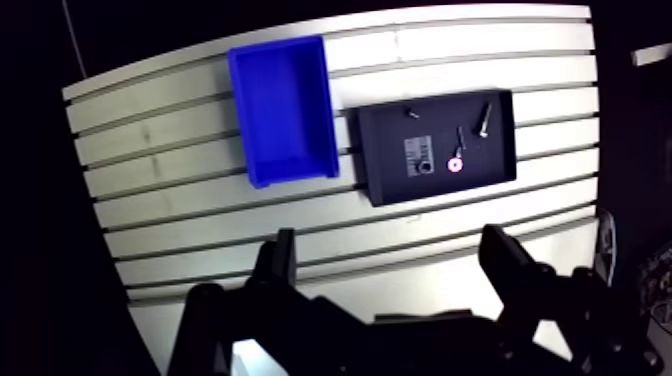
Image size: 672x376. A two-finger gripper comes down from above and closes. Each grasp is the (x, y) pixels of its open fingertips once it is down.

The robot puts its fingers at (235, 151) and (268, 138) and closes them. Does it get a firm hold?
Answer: Yes

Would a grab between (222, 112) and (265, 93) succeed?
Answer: Yes

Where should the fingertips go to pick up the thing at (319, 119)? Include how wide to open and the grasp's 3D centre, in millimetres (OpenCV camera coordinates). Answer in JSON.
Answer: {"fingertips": [[234, 122], [258, 118]], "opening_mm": 29, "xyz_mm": [-87, -82, 432]}

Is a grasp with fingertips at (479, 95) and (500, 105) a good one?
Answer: No

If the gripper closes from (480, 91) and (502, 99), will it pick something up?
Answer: No

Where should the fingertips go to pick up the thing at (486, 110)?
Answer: [[473, 115], [494, 124]]

